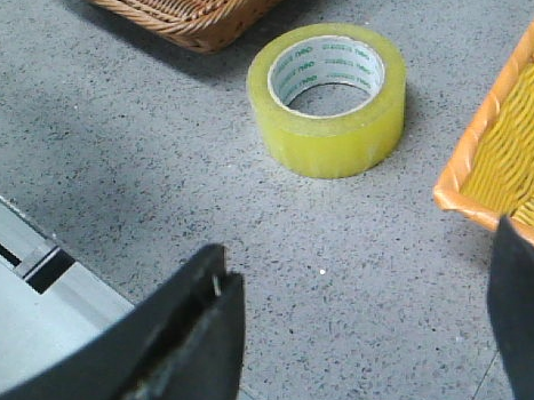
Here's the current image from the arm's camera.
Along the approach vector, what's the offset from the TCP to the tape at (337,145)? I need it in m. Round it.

0.24

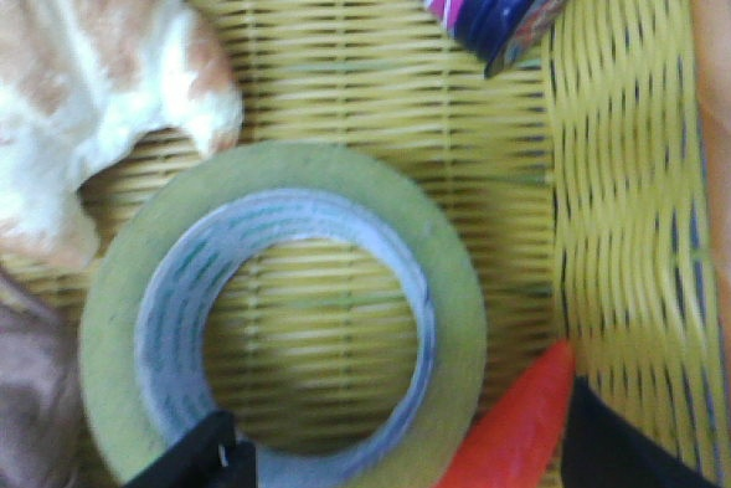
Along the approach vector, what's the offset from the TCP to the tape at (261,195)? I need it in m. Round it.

0.08

